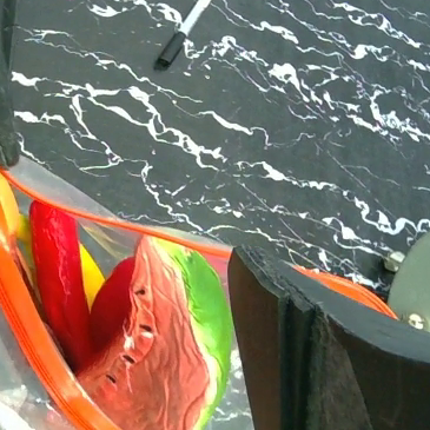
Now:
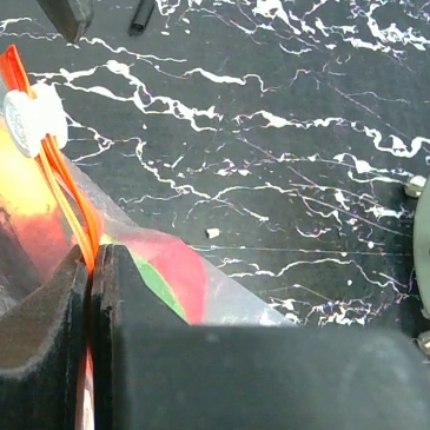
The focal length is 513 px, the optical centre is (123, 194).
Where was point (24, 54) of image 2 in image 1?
[55, 64]
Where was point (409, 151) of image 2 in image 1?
[392, 228]
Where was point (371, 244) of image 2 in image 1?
hidden
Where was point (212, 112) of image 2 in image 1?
[218, 153]
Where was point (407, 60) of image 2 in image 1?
[401, 146]
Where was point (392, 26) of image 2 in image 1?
[392, 113]
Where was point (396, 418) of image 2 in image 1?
on the gripper
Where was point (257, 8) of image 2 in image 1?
[273, 71]
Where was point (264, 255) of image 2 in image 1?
hidden
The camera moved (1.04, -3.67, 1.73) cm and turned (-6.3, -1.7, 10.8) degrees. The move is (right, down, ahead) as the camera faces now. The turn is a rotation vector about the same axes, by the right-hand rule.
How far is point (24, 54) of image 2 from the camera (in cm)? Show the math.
Same point in image 1: (55, 64)
Lens distortion: small
Without the rotation = (55, 64) rotated by (6.3, 1.7, -10.8) degrees = (39, 17)
Parallax in y = 17 - 54 = -37 px
Pixels from centre = 17 - 194 = -177 px
Depth = (focal length * move down - pixels from centre * move ahead) / parallax = (513 * (-3.67) - (-177) * 1.73) / (-37) = (-1882.71 - (-306.21)) / (-37) = -1576.5 / (-37) = 42.6 cm
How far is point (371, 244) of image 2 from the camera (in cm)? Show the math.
Same point in image 1: hidden, so can't triangulate
Estimated depth: about 49.6 cm
